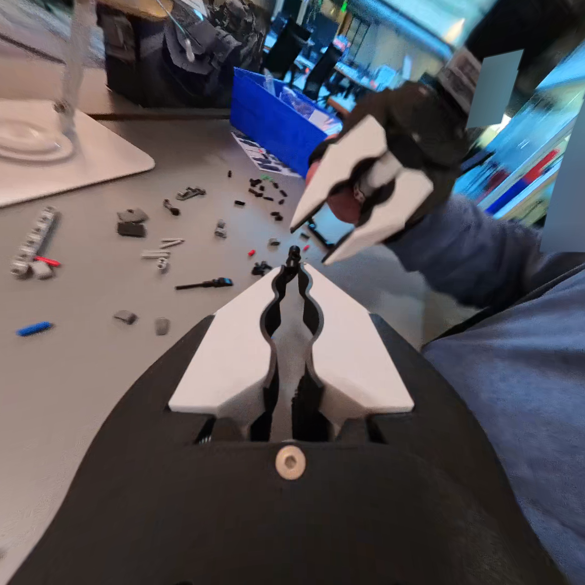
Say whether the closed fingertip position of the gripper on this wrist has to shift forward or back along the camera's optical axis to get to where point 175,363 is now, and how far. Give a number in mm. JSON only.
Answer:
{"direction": "back", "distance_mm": 77}

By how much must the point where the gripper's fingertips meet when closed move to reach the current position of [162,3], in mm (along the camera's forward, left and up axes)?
(121, 144, 305)

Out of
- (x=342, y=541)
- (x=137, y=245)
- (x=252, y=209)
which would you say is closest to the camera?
(x=342, y=541)

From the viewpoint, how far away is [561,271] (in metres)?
0.276

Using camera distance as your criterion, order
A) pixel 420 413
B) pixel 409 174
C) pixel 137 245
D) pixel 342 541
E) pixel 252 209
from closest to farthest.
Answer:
pixel 342 541 < pixel 420 413 < pixel 409 174 < pixel 137 245 < pixel 252 209

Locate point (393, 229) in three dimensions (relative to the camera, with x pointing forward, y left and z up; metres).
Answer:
(0.169, -0.069, 0.044)

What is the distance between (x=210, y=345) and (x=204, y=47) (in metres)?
0.660

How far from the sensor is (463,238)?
29.8 cm

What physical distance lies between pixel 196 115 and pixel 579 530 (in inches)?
28.92

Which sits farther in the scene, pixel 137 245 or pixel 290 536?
pixel 137 245

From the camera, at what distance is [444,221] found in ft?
0.941

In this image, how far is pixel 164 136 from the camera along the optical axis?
1.374 feet

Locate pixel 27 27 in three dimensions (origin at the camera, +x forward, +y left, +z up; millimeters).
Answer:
(2057, 2218, 2218)

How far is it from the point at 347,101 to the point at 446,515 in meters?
2.166

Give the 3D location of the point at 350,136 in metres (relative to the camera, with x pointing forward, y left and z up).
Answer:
(0.168, -0.040, 0.107)

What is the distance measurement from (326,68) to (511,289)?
3.485m

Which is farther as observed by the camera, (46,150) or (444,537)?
(46,150)

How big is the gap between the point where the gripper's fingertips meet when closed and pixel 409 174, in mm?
112

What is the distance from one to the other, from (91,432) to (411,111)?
305 mm

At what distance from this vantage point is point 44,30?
2.141m

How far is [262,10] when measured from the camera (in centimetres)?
55.8

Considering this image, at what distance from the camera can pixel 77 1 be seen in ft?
0.767

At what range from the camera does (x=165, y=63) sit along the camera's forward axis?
0.438 metres

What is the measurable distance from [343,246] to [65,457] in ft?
0.673

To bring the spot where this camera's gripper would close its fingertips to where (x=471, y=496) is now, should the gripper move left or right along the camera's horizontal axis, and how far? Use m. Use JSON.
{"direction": "right", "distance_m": 0.035}

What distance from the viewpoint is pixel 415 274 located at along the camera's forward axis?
48.9cm

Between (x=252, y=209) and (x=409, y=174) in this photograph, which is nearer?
(x=409, y=174)
